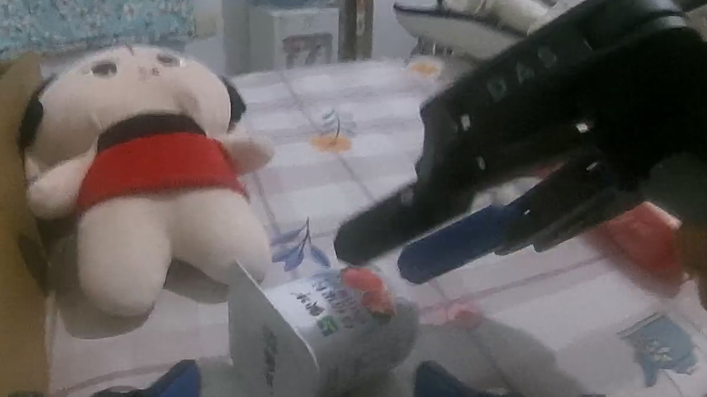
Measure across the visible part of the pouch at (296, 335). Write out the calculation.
Physical span ~ 7.2 cm
Endpoints: (243, 382), (372, 271)
Span in the image = sqrt((372 - 243)**2 + (382 - 271)**2) = 170 px
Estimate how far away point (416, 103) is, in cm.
45.8
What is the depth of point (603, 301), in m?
0.229
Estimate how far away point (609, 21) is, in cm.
8.0
